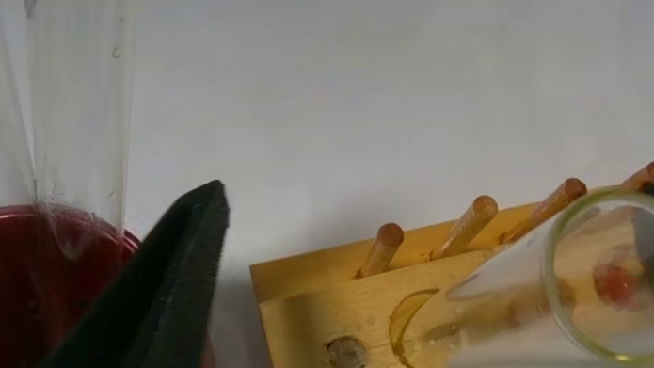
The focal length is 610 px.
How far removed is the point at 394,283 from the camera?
6.36 inches

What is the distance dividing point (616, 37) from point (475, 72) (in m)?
0.08

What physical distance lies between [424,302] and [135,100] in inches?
7.17

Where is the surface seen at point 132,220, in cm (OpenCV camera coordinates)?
(-8.0, 1.6, 26.1)

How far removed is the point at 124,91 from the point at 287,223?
0.09 m

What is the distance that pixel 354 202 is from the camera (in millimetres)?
266

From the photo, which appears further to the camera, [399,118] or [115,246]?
[399,118]

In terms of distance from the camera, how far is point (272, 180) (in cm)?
27.0

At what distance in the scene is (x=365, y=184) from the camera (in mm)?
270

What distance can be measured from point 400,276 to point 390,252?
1.6 centimetres

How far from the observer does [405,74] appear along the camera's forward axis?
293mm

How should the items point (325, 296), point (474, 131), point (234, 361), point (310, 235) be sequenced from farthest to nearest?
point (474, 131)
point (310, 235)
point (234, 361)
point (325, 296)

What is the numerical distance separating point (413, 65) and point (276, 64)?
0.07 meters

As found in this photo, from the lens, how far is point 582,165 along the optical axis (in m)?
0.28

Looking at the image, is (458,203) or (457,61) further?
(457,61)

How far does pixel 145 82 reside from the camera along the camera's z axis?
28.8 centimetres

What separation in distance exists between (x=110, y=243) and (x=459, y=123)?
0.564 ft

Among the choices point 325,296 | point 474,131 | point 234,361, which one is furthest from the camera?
point 474,131

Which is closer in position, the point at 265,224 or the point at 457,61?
the point at 265,224

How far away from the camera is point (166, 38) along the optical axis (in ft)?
0.97

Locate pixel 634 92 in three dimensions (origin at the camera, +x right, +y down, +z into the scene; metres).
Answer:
(0.154, -0.046, 0.293)

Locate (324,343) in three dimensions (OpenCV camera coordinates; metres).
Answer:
(0.000, 0.041, 0.156)

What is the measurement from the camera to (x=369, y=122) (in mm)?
282
